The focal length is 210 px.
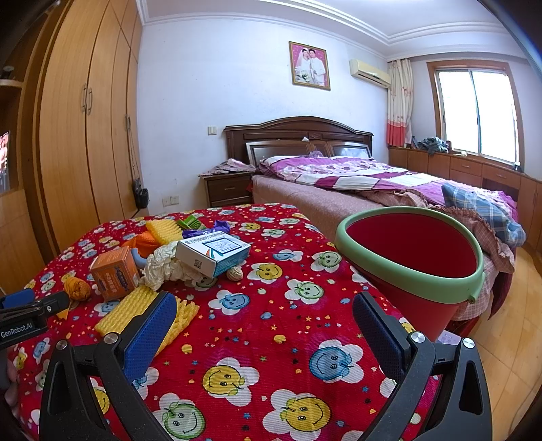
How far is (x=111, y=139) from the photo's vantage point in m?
0.962

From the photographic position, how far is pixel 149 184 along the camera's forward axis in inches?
71.98

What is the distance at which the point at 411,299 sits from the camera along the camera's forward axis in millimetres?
163

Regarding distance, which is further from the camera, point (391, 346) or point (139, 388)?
point (139, 388)

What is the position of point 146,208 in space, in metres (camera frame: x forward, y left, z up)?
(1.803, 1.173, 0.229)

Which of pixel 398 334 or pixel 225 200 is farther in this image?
pixel 225 200

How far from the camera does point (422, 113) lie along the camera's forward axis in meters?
2.240

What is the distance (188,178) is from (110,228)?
1648mm

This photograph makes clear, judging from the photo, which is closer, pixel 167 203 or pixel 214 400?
pixel 214 400

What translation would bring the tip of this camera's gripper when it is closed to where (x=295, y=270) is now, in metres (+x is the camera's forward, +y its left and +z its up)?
(0.101, -0.031, -0.006)

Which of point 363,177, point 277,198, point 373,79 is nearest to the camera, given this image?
point 363,177

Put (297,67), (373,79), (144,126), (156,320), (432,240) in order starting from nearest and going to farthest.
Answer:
(156,320), (432,240), (144,126), (297,67), (373,79)

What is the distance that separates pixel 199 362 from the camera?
0.124 meters

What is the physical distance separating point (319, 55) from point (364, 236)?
9.349 feet

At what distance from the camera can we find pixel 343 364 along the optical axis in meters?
0.112

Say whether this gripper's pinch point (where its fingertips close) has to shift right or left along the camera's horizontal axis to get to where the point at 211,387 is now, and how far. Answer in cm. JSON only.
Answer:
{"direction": "left", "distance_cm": 3.6}

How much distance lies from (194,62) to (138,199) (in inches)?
59.96

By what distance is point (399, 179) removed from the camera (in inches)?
48.37

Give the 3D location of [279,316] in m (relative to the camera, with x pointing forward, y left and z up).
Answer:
(0.166, -0.011, -0.070)

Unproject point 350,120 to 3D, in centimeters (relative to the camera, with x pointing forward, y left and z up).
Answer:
(241.2, -114.3, 152.0)

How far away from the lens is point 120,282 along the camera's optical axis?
0.610 feet

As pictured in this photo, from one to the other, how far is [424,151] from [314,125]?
5.510ft

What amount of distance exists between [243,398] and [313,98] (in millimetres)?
2739

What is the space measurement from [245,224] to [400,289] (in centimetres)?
28.9

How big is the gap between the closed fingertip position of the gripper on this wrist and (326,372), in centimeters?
6.9

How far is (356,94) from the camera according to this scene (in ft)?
7.578

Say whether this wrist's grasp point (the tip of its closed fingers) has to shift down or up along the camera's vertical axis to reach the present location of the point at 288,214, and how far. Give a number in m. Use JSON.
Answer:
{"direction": "up", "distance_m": 0.073}
